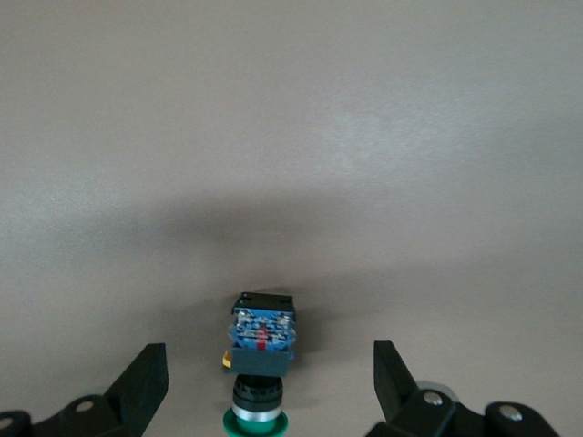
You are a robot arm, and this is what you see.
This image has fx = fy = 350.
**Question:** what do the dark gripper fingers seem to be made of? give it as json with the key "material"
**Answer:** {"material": "black plastic"}

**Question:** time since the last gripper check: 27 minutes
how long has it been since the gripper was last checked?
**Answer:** it's been 27 minutes since the last gripper check.

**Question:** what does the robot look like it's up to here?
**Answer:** it seems to be lining up its open gripper to grab the small part lying on the surface.

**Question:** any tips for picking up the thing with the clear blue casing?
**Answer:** grip it gently by the sides so you don't crack the see-through casing.

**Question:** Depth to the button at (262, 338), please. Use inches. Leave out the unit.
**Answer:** 7.7

